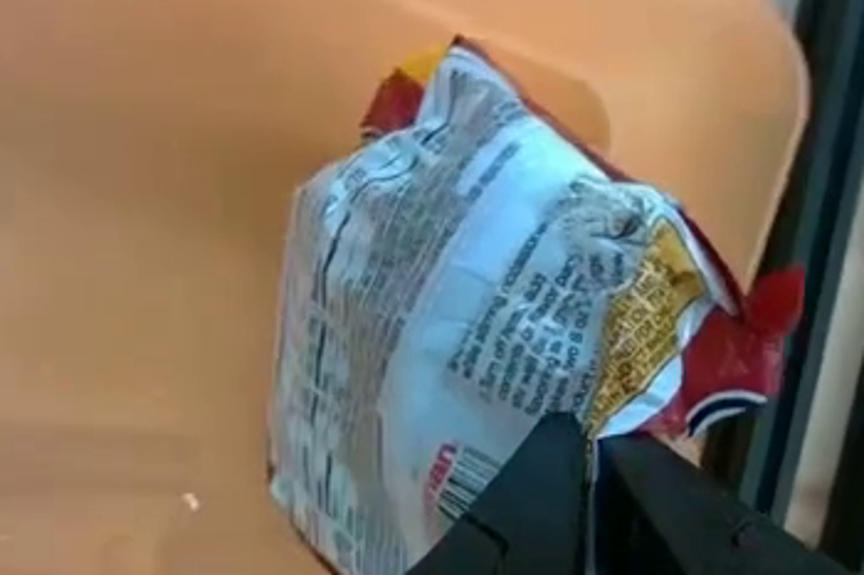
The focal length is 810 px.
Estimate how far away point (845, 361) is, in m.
0.26
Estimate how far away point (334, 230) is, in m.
0.13
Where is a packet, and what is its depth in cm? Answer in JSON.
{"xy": [509, 287], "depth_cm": 11.0}
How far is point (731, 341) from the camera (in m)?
0.11
